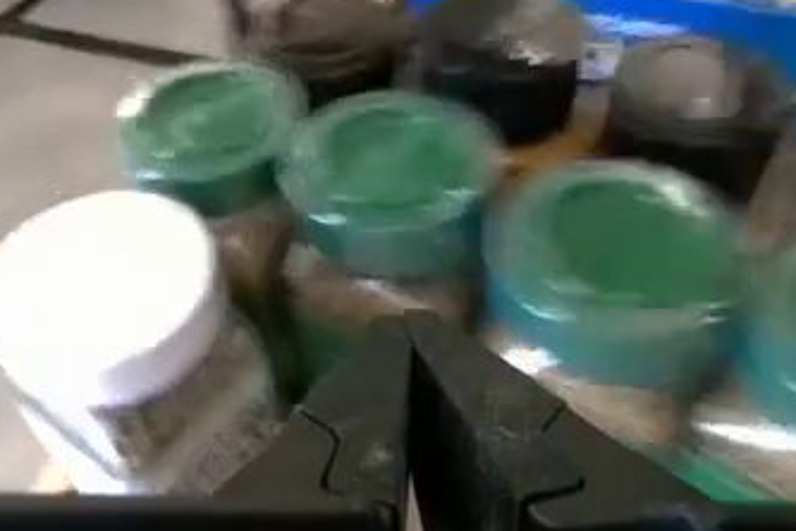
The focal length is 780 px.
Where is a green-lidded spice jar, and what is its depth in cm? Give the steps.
Pixel: (610, 237)
Endpoints: (505, 207), (727, 358)
Apparent size = sqrt((727 - 505)^2 + (358 - 207)^2) = 268 px
True size ≈ 4.7 cm
Depth = focal length * true size / apparent size = 780 * 4.7 / 268 = 13.7 cm
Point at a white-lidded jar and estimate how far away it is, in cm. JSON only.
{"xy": [118, 338], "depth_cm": 13.6}
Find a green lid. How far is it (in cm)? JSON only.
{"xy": [209, 120], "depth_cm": 17.6}
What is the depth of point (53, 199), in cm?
156.5
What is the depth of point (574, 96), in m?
0.184
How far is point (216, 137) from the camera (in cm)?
17.2
